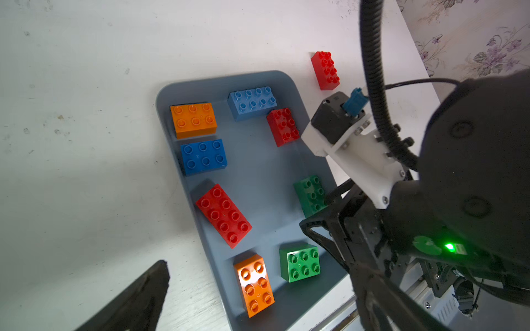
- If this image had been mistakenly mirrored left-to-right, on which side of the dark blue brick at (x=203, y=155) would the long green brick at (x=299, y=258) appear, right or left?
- Left
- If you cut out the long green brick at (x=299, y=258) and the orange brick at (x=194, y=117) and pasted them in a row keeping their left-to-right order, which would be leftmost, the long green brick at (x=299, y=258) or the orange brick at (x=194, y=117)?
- The orange brick
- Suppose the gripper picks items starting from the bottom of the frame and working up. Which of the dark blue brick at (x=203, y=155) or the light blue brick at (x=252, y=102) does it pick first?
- The dark blue brick
